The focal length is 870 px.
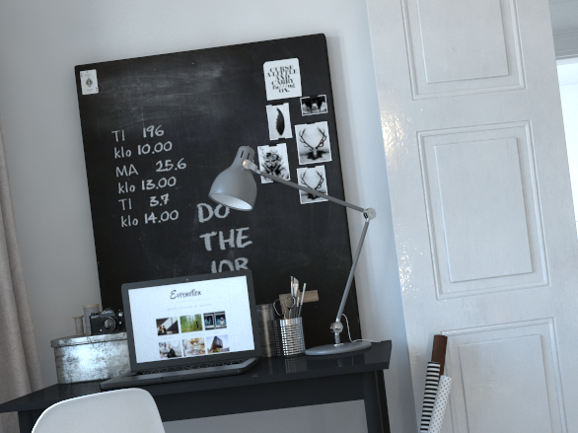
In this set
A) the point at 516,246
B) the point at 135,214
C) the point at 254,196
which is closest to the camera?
the point at 254,196

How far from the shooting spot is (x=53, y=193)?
3.44 meters

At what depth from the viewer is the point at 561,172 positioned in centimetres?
311

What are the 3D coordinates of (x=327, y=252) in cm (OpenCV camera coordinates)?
(14, 13, 323)

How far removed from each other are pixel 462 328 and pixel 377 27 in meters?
1.12

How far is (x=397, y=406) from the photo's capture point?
3.23 metres

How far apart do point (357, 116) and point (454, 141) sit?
15.5 inches

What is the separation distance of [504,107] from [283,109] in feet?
2.66

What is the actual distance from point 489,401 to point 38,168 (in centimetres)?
191

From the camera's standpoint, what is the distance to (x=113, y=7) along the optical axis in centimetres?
344

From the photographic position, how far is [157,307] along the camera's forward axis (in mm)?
2970

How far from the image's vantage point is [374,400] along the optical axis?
2512 mm

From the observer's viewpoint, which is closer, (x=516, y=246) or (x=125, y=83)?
(x=516, y=246)

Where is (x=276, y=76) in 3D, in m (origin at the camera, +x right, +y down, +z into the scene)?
(-0.04, -0.52, 3.29)

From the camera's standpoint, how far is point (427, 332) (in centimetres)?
306

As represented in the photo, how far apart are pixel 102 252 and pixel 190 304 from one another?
556 mm

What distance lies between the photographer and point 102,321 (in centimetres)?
297

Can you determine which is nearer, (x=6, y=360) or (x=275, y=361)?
(x=275, y=361)

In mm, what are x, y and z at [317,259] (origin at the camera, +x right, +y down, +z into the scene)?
(105, 161, 3232)

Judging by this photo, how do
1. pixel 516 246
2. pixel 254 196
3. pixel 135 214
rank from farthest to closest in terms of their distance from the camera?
pixel 135 214 > pixel 516 246 > pixel 254 196

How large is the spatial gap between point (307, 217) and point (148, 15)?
3.24 feet

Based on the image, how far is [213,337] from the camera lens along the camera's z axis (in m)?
2.94

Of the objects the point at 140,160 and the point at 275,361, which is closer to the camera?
the point at 275,361
